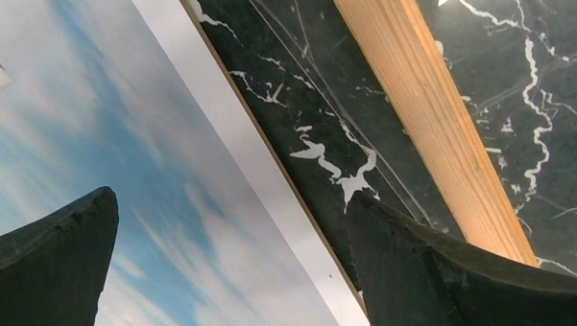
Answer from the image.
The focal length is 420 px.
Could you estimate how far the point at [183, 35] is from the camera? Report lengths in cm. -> about 13.9 cm
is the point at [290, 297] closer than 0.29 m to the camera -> yes
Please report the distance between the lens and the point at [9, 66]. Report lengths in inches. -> about 5.7 in
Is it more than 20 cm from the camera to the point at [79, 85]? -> no
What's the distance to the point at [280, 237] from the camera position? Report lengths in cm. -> about 18.8 cm
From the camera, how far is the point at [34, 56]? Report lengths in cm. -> about 14.2 cm
